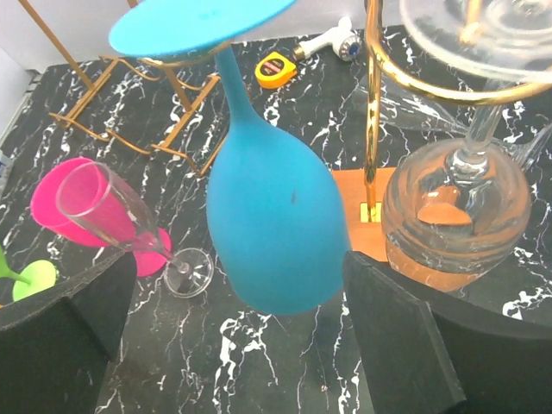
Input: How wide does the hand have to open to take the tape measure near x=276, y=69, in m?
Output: roughly 0.060 metres
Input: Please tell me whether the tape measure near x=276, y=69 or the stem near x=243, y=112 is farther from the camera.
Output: the tape measure
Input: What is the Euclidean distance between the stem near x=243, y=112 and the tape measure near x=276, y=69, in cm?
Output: roughly 46.9 centimetres
